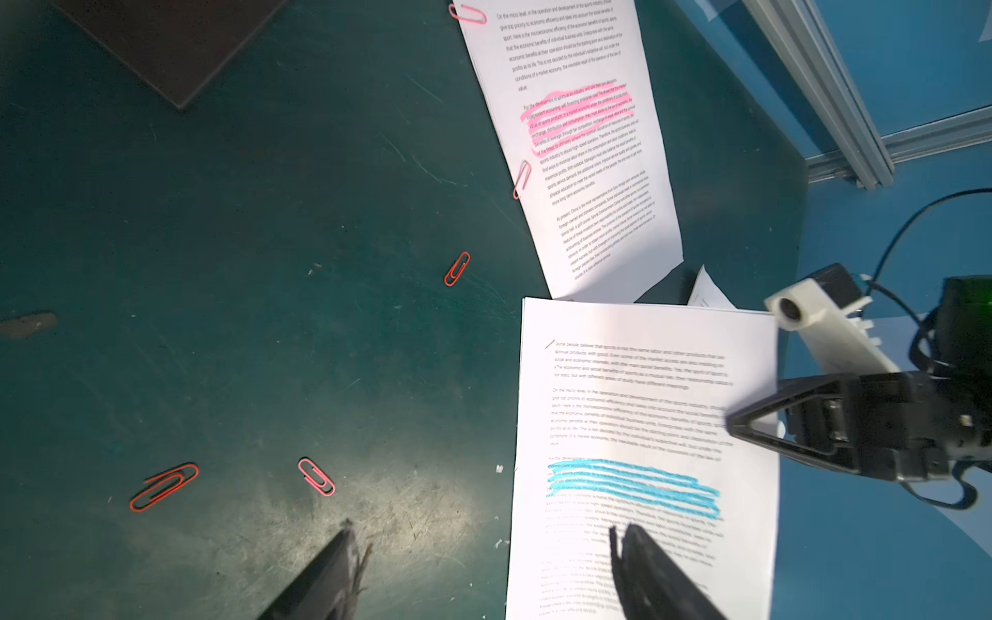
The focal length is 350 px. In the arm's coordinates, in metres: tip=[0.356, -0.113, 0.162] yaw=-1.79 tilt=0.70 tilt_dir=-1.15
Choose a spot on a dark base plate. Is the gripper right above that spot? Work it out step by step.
Dark base plate: pixel (171, 48)
Going straight down, the gripper lands at: (356, 409)
Offset right in the image ≈ -0.077 m
Offset up in the image ≈ 0.170 m
Image right, in the arm's axes = (cos(yaw), sin(yaw)) = (cos(-1.79), sin(-1.79)) = (-0.217, -0.976)
Image up, in the arm's axes = (-sin(yaw), cos(yaw)) = (0.976, -0.217)
Move = offset right × image right + offset up × image up = -0.077 × (-0.217, -0.976) + 0.170 × (0.976, -0.217) = (0.183, 0.038) m
Target = tip + move = (0.356, -0.113) + (0.183, 0.038) = (0.539, -0.075) m
Length of the move = √(0.183² + 0.038²) = 0.187 m
Lined up (within 0.02 m)? 0.187 ≥ 0.02, so no
